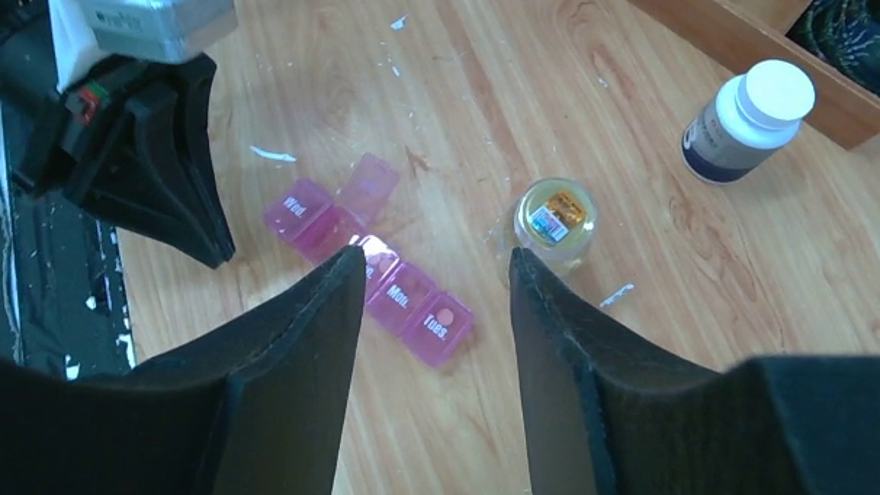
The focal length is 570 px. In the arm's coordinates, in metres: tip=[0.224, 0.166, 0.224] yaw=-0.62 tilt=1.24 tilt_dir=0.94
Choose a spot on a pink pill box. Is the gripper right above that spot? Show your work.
Pink pill box: at (430, 321)
Spot straight below the gripper: (435, 341)
Gap right in the image ~ -0.002 m
Gap up in the image ~ 0.012 m
Image right, in the arm's axes = (cos(yaw), sin(yaw)) = (cos(-0.62), sin(-0.62)) = (0.814, -0.581)
Image up, in the arm's axes = (-sin(yaw), cos(yaw)) = (0.581, 0.814)
Move = gap right * image right + gap up * image up = -0.002 * (0.814, -0.581) + 0.012 * (0.581, 0.814) = (0.005, 0.011) m
Target = tip + move = (0.224, 0.166) + (0.005, 0.011) = (0.229, 0.177) m
Length of the move = sqrt(0.005**2 + 0.011**2) = 0.012 m
Lined up (within 0.02 m)? 0.012 < 0.02, so yes
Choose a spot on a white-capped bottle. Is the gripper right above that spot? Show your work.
White-capped bottle: at (752, 118)
Spot straight below the gripper: (435, 341)
Gap right in the image ~ 0.178 m
Gap up in the image ~ 0.119 m
Image right, in the arm's axes = (cos(yaw), sin(yaw)) = (cos(-0.62), sin(-0.62)) = (0.814, -0.581)
Image up, in the arm's axes = (-sin(yaw), cos(yaw)) = (0.581, 0.814)
Move = gap right * image right + gap up * image up = 0.178 * (0.814, -0.581) + 0.119 * (0.581, 0.814) = (0.214, -0.007) m
Target = tip + move = (0.224, 0.166) + (0.214, -0.007) = (0.438, 0.159) m
Length of the move = sqrt(0.214**2 + (-0.007)**2) = 0.214 m
Lined up (within 0.02 m)? 0.214 >= 0.02, so no
